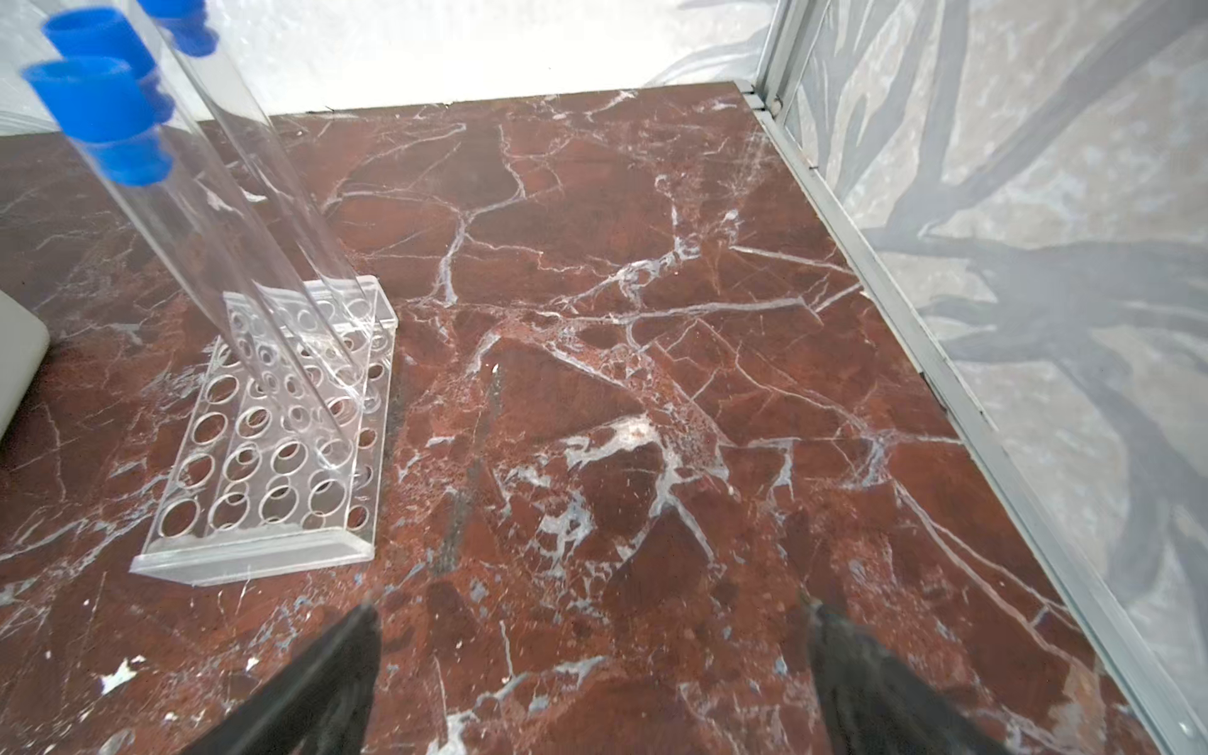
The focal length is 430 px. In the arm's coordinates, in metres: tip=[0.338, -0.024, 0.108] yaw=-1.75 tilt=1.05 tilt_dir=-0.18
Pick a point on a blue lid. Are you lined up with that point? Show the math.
Blue lid: at (90, 29)
Going straight down, the gripper lands at: (584, 650)
Gap right in the image ≈ -0.112 m
Gap up in the image ≈ 0.106 m
Image right, in the arm's axes = (cos(yaw), sin(yaw)) = (cos(-1.75), sin(-1.75)) = (-0.178, -0.984)
Image up, in the arm's axes = (-sin(yaw), cos(yaw)) = (0.984, -0.178)
Move = gap right · image right + gap up · image up = -0.112 · (-0.178, -0.984) + 0.106 · (0.984, -0.178) = (0.124, 0.091) m
Target = tip + move = (0.338, -0.024) + (0.124, 0.091) = (0.462, 0.067) m
Length of the move = √(0.124² + 0.091²) = 0.154 m
Lined up (within 0.02 m)? 0.154 ≥ 0.02, so no
